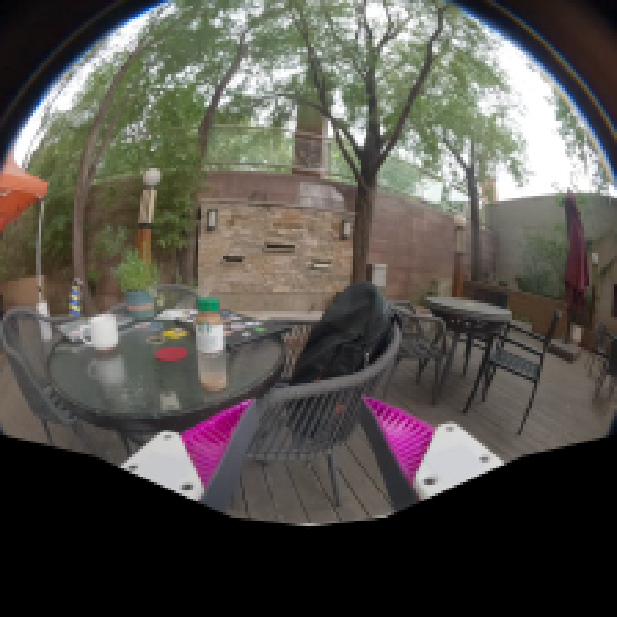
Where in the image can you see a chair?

(304, 414)

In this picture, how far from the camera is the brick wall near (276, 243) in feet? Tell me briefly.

The brick wall near (276, 243) lies at roughly 12.0 feet from the camera.

